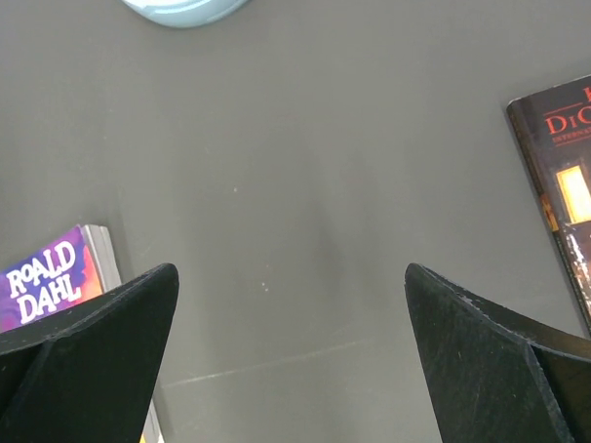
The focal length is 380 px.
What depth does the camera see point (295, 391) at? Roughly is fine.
The depth is 29 centimeters.
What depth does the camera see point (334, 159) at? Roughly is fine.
The depth is 31 centimeters.
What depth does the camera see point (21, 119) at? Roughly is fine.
The depth is 40 centimeters.
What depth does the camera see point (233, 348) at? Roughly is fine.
The depth is 31 centimeters.
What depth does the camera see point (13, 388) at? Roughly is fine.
The depth is 6 centimeters.
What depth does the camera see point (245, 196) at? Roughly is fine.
The depth is 32 centimeters.
